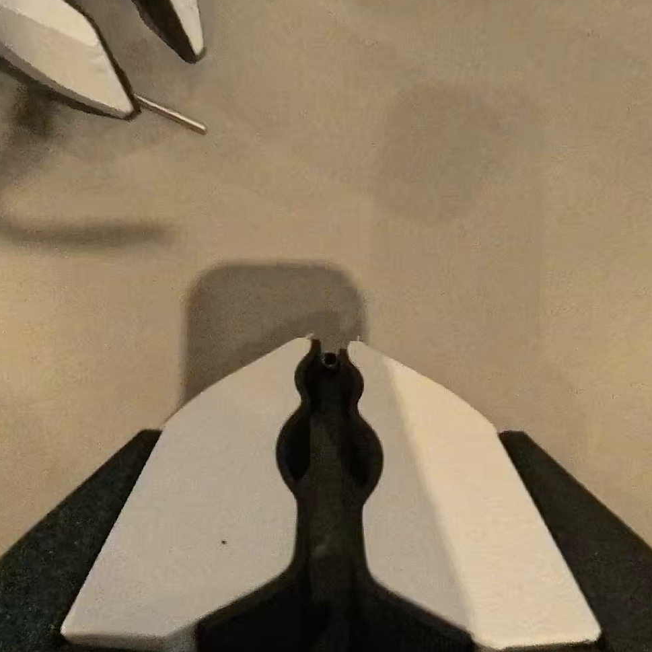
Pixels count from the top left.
How far off is the screw located at (173, 116) from the worktop located at (523, 92) (millimetres)? Format: JSON

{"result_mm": 110}

Which one is deeper in the image, pixel (223, 79) or pixel (419, 447)? Format: JSON

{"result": "pixel (223, 79)"}

Compared with pixel (104, 495), is the worktop located at (523, 92) farther from the camera? Format: JSON

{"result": true}

How far does the camera sit from the screw located at (173, 116) (millimetres)? Format: JSON

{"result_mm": 174}

Of pixel (297, 350) and pixel (480, 85), which lies nearer to the camera? Format: JSON

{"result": "pixel (297, 350)"}

Need depth of pixel (568, 375) from the camera. (Unit: millimetres) Format: JSON

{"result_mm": 148}

How far is pixel (613, 225) from where the picture was taken (millimetres)? Format: JSON

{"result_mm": 165}

